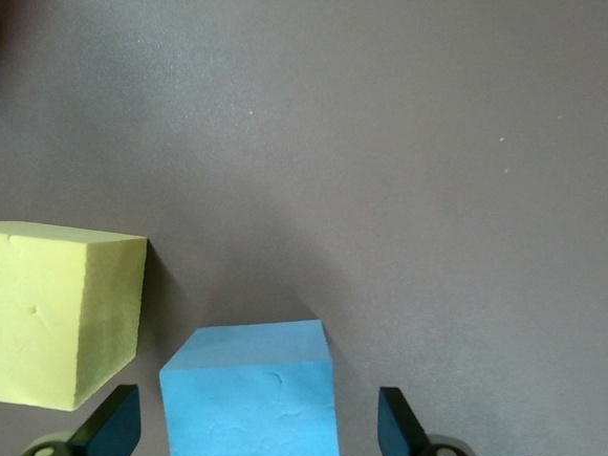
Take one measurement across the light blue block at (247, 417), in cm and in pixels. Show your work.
Physical size ≈ 5.8 cm
Opposite edges: (168, 424), (333, 410)
Size in the image = √((333 − 168)² + (424 − 410)²) = 166 px
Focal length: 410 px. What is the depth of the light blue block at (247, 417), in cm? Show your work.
Depth = focal length × physical size ÷ size in the image = 410 × 5.8 ÷ 166 = 14.3 cm
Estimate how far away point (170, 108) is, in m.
0.192
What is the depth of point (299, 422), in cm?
14.2
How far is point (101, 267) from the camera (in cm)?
15.1
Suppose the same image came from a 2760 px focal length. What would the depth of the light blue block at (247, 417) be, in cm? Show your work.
Depth = focal length × physical size ÷ size in the image = 2760 × 5.8 ÷ 166 = 96.4 cm
